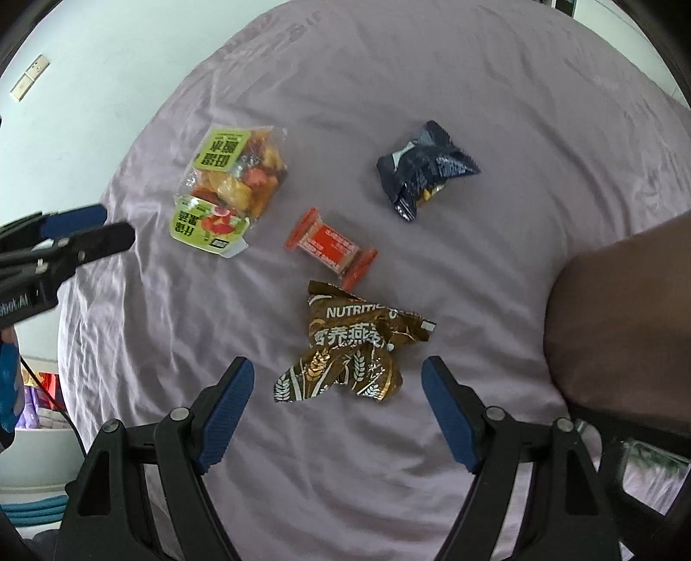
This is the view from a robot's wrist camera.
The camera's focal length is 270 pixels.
Let me know the depth of the red candy bar. Answer in centimetres. Not visible? Then just say "absent". Answer: 18.5
Find a dark blue packet. Give the pixel, then the depth in centimetres. Not visible? Then just say "absent". Answer: <426, 171>, 16.8 cm
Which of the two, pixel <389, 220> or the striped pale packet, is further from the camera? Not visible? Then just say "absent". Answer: absent
Find the brown-gold oat packet. Give the pixel, then the depth in centimetres. Not visible? Then just say "absent". Answer: <354, 345>, 13.6 cm
